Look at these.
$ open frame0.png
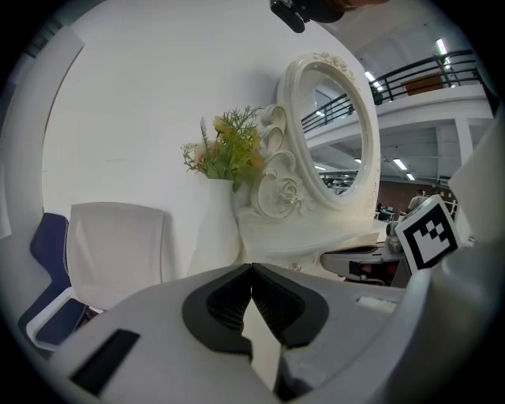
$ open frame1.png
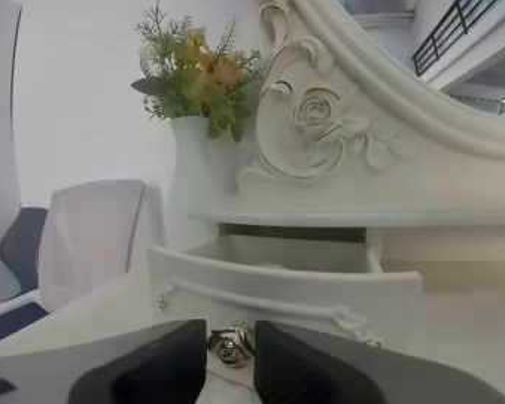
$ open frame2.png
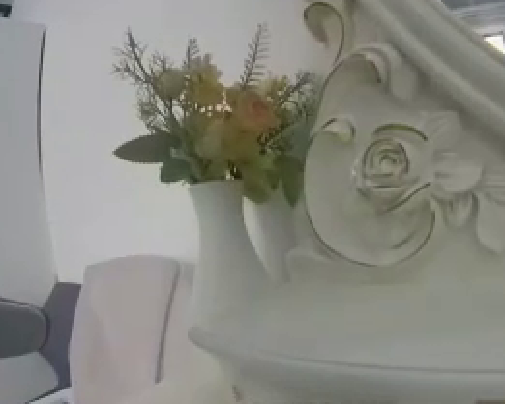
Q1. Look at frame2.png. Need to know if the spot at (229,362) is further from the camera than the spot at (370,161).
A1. no

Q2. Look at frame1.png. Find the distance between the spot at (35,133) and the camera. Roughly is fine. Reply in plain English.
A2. Depth: 0.58 m.

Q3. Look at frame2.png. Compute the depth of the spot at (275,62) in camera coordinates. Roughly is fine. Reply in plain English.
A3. It's about 0.32 m away.

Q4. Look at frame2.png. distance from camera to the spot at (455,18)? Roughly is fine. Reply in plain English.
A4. About 0.17 m.

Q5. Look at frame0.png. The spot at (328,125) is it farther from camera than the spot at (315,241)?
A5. yes

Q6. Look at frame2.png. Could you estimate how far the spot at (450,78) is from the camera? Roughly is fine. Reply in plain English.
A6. 0.18 m.

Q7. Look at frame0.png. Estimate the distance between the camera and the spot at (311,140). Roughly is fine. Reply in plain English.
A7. 3.15 m, roughly.

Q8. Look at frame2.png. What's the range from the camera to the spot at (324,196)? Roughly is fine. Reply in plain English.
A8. 0.25 m or so.

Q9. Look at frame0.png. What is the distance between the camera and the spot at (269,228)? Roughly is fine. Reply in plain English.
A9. Roughly 0.32 m.

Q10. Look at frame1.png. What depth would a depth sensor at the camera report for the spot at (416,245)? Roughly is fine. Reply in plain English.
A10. 0.26 m or so.

